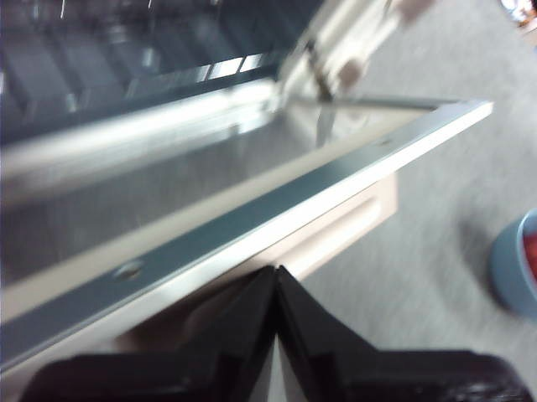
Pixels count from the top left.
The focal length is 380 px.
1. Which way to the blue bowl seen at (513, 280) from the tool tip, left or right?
Right.
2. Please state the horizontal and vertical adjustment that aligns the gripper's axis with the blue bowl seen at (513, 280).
Right: 23.1 cm, then down: 13.1 cm.
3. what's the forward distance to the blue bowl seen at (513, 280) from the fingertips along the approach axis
Approx. 21.7 cm.
